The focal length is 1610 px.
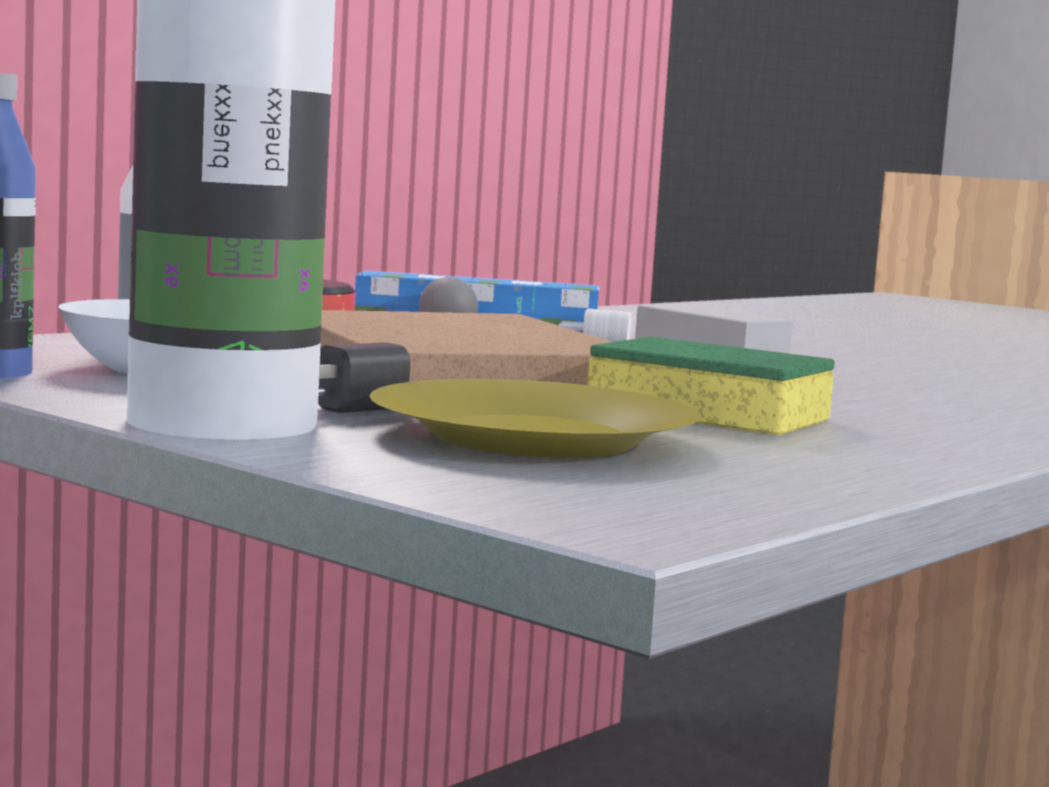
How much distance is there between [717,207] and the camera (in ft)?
14.367

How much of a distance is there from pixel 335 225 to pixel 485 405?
919mm

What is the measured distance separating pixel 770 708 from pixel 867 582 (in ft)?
5.687

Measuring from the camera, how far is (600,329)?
3.778ft

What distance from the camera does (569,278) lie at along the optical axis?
200.6 centimetres

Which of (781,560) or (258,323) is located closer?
(781,560)

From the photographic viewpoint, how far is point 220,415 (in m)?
0.715

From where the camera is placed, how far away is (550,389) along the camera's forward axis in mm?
832

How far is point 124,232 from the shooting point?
0.998m

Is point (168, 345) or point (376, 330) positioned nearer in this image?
point (168, 345)

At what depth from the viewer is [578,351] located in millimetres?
954

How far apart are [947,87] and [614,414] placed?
3.997 metres

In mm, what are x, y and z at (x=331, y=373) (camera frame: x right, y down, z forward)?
(-95, -10, 797)

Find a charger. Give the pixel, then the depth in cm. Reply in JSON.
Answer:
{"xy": [603, 324], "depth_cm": 115.1}

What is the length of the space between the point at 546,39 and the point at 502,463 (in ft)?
4.235

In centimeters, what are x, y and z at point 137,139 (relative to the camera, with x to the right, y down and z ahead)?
(-17.3, -11.3, 71.9)

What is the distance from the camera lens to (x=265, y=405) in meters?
0.722

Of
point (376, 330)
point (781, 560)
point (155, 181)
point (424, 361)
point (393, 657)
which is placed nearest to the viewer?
point (781, 560)
